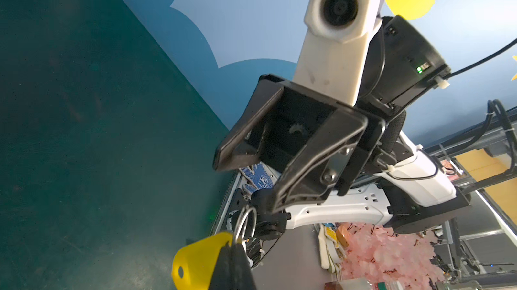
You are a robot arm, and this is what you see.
Does the ray from the fingers go within 0.04 metres of the yellow tag at pixel (195, 258)? Answer: Yes
